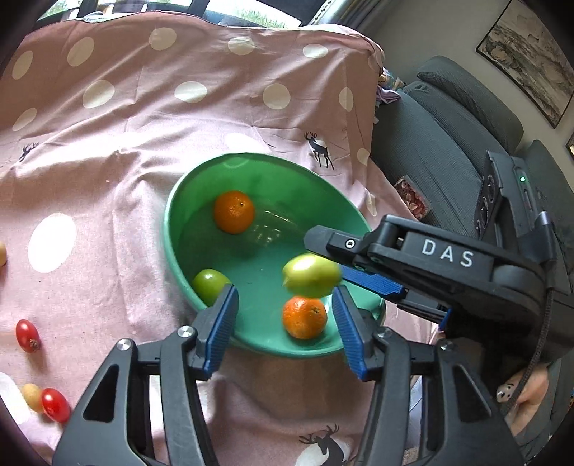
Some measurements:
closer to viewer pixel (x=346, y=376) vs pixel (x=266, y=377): Pixel (x=266, y=377)
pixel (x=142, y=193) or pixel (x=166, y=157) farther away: Pixel (x=166, y=157)
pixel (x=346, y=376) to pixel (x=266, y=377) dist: 9.1cm
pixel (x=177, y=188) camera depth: 14.7cm
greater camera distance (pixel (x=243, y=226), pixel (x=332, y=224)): Pixel (x=332, y=224)
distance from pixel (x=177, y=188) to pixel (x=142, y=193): 6.9cm
